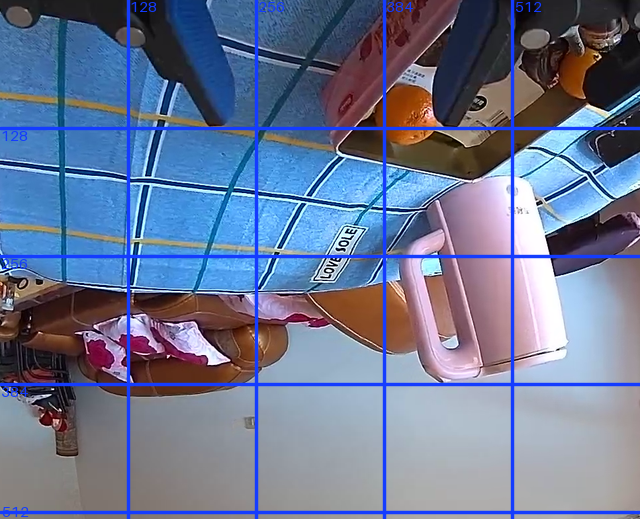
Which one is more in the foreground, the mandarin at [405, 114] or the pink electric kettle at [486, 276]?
mandarin
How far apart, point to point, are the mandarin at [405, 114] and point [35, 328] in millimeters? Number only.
3329
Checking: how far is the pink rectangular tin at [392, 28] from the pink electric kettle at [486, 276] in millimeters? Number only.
295
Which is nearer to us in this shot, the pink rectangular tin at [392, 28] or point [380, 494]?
pink rectangular tin at [392, 28]
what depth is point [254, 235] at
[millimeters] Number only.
426
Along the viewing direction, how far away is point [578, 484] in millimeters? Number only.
1718
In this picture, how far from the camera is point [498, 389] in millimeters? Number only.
2084
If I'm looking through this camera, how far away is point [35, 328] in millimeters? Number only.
2584
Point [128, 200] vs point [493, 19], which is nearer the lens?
point [493, 19]
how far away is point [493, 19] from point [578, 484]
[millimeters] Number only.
2572
